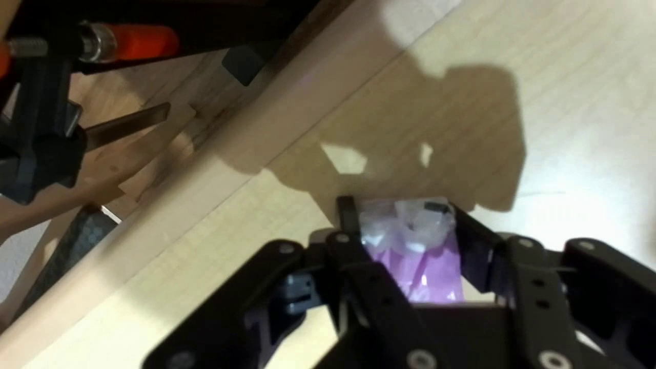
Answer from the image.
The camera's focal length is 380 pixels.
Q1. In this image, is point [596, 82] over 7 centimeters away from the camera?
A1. Yes.

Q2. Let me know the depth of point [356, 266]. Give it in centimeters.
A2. That's 10.3 centimeters.

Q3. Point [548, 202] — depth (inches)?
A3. The camera is 6.0 inches from point [548, 202].

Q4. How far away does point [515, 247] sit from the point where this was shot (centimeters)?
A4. The camera is 11.7 centimeters from point [515, 247].

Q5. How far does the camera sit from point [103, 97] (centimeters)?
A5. Approximately 92.5 centimeters.

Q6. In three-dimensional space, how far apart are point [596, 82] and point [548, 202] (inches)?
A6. Around 1.9 inches, point to point.

